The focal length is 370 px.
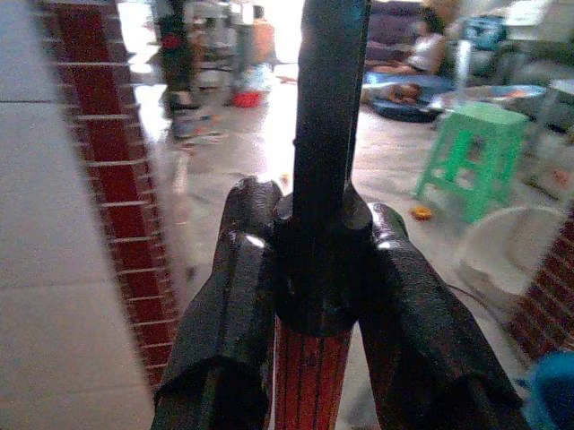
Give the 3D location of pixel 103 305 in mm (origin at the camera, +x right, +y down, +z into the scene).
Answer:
(-248, 122, 487)

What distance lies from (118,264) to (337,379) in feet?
1.347

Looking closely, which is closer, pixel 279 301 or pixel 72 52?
pixel 279 301

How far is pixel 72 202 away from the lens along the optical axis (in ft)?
1.295

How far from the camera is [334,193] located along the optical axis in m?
0.069

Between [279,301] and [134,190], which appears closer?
[279,301]

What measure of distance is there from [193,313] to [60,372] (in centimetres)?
63.5

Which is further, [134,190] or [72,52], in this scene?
[134,190]

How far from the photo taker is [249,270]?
0.069 meters

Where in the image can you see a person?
[404, 91]

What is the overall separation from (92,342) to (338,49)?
1.939 feet

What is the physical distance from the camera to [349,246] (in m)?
0.073

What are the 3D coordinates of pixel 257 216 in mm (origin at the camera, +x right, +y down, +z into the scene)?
(-7, 1, 86)

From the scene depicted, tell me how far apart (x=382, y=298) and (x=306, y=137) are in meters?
0.034

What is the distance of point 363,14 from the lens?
0.197 ft

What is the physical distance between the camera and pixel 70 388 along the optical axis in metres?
0.582

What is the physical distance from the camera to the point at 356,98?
6.4 centimetres

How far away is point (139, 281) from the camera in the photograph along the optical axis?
47.6 cm
